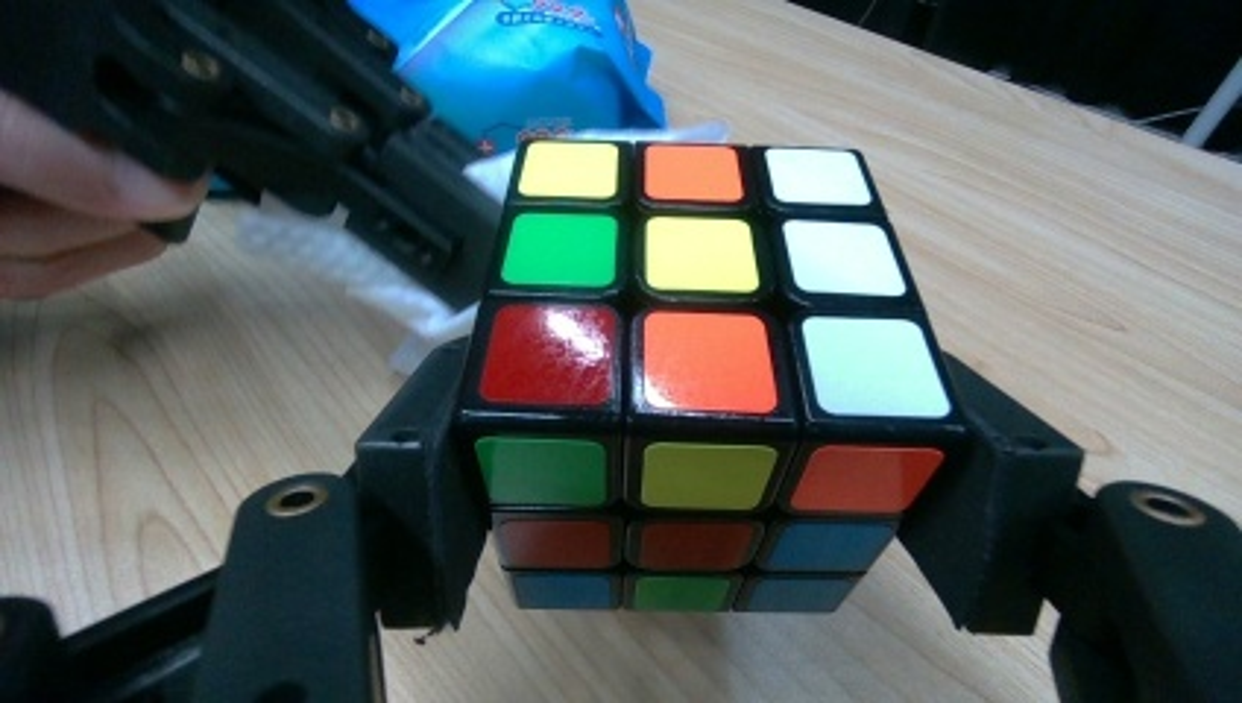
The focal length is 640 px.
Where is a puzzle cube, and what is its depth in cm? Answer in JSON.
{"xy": [701, 382], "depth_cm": 7.4}
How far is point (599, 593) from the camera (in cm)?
10.0
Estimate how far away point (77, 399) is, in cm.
18.5
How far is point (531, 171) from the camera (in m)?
0.10
